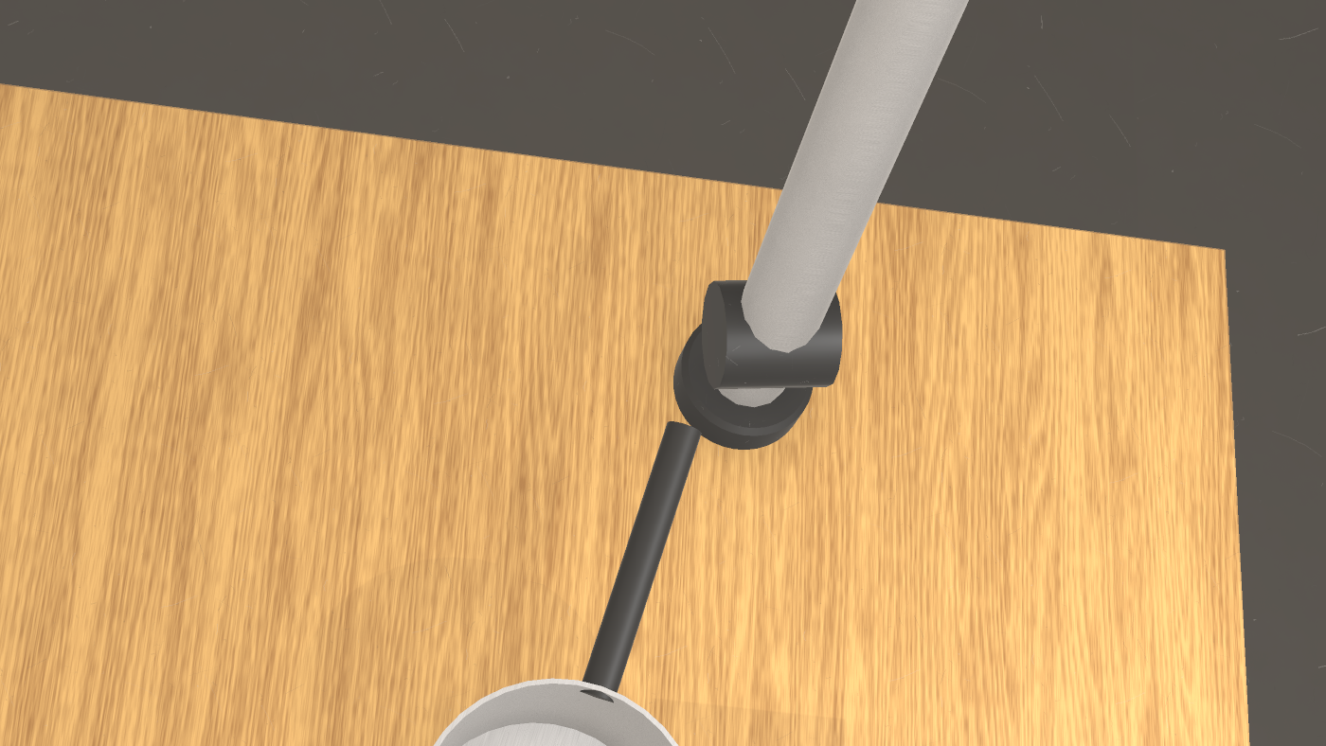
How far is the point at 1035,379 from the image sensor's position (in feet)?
5.118

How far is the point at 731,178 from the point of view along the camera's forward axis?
2.380 meters

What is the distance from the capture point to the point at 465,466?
145.7 centimetres

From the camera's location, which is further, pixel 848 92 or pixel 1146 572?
pixel 1146 572

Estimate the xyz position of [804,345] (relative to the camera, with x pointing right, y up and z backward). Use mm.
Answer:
(88, 17, -1396)

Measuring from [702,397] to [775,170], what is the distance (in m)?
0.958

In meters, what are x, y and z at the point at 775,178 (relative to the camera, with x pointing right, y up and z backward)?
(0.119, 0.207, -2.390)

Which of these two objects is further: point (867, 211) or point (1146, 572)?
point (1146, 572)

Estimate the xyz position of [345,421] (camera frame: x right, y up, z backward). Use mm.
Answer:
(-206, -32, -1452)

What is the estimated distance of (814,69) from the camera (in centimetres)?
244.9

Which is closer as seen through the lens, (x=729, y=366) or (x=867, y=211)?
(x=867, y=211)

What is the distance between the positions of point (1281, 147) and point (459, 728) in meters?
1.530

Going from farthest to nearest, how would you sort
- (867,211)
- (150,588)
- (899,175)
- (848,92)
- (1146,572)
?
1. (899,175)
2. (1146,572)
3. (150,588)
4. (867,211)
5. (848,92)

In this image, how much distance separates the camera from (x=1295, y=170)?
2.521 metres

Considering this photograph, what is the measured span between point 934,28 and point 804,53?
1343 mm

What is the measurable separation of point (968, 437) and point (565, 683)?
36.9 centimetres

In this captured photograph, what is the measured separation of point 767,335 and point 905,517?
19.6cm

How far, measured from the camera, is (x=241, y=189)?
1499 millimetres

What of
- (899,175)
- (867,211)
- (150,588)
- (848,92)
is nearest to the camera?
(848,92)

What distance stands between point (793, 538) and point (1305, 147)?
128.6 cm

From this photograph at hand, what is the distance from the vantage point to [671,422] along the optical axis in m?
1.364

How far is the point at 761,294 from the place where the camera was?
135.8 cm

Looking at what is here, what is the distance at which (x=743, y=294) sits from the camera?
138.6 centimetres
